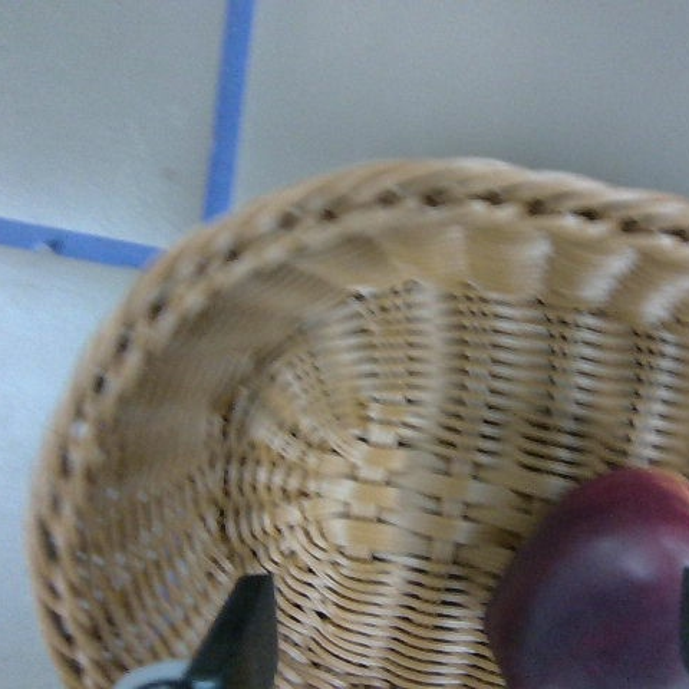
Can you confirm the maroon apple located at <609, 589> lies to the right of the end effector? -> yes
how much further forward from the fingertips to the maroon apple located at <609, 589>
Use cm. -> approximately 3.5 centimeters
